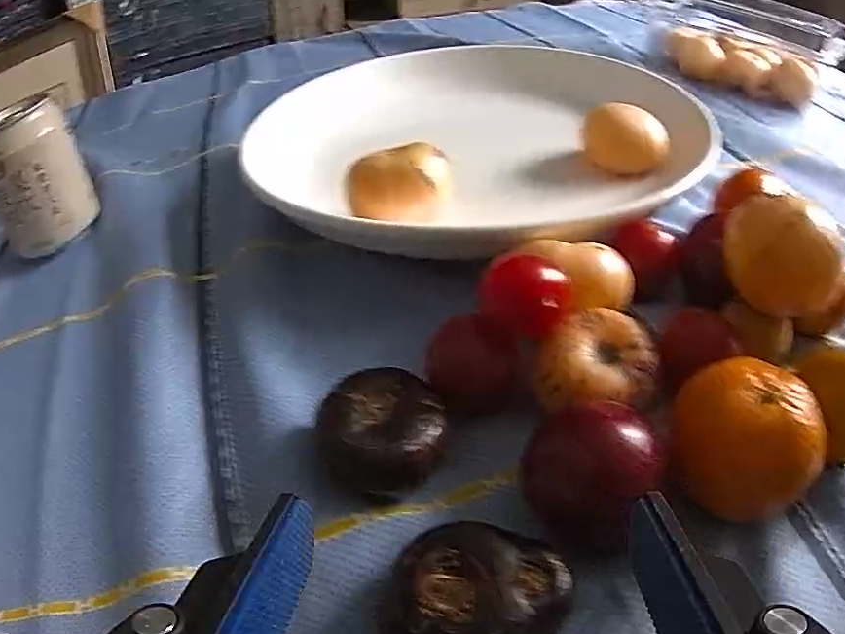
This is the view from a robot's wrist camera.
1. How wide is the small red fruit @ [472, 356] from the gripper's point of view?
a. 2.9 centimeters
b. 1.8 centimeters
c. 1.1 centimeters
a. 2.9 centimeters
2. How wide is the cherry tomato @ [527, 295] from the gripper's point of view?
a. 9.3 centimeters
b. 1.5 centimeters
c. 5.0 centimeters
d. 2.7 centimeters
d. 2.7 centimeters
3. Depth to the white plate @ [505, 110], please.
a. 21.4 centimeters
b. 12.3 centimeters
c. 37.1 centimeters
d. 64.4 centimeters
c. 37.1 centimeters
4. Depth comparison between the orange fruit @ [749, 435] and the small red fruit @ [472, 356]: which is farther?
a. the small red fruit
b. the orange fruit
a. the small red fruit
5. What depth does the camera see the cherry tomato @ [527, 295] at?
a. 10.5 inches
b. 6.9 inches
b. 6.9 inches
